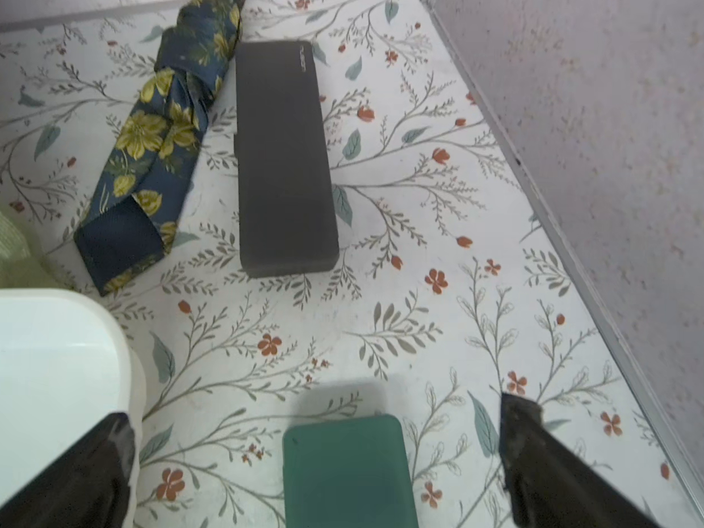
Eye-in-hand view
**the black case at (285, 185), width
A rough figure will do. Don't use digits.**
Seven centimetres.

